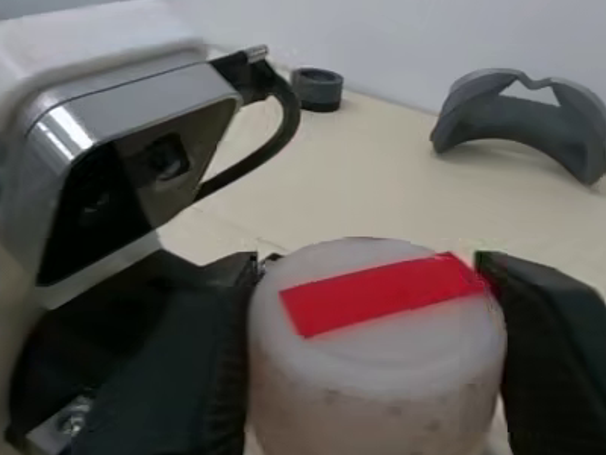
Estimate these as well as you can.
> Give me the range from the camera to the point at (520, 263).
Its depth is about 9.2 centimetres.
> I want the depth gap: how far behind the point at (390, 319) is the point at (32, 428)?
4.2 centimetres more distance.
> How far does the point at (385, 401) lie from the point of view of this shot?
Looks like 7.6 centimetres.
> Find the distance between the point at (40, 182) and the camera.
Its depth is about 9.6 centimetres.
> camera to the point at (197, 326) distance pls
Close to 7.5 centimetres.
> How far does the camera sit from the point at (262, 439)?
Depth: 9.0 centimetres.
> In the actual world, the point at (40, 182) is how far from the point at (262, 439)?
My estimate is 5.3 centimetres.
